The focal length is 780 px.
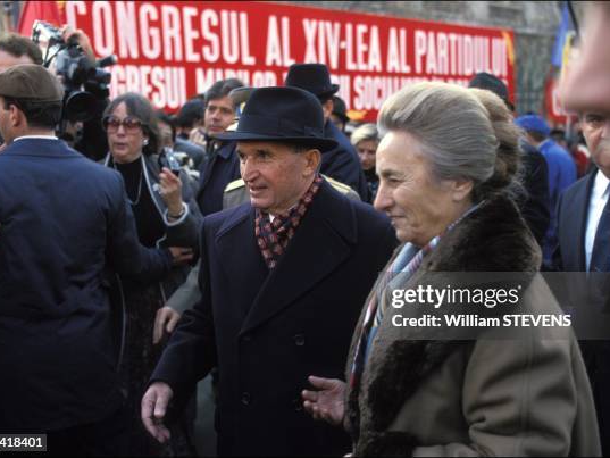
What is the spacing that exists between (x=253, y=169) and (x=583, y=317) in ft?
4.19

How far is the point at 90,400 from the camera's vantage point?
322 cm

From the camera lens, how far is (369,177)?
6.32 metres

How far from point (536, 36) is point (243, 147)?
64.0ft

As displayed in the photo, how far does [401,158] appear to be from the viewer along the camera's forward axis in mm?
1965

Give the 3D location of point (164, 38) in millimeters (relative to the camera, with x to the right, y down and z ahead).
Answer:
(-1525, -2067, 8428)

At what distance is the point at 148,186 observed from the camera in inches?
162

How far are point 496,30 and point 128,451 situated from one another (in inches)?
430

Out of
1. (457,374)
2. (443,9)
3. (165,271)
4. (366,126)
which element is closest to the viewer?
(457,374)

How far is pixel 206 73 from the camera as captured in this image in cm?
877

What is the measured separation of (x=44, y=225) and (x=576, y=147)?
11866mm

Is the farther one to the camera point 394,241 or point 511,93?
point 511,93

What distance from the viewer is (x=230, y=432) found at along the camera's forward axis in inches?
103

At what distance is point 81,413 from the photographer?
319 centimetres

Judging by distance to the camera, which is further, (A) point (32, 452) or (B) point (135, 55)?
(B) point (135, 55)

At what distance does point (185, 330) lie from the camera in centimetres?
278

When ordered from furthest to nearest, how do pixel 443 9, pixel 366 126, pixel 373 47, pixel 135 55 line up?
pixel 443 9 > pixel 373 47 > pixel 135 55 > pixel 366 126

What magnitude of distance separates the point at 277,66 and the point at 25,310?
22.1ft

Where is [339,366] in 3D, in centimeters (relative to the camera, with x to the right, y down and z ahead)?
(11, 45, 253)

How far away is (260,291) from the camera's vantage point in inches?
99.2

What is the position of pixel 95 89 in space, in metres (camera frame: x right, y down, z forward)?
(-1.10, -0.74, 4.12)

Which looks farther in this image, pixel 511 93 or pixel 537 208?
pixel 511 93

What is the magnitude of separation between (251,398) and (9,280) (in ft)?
3.91
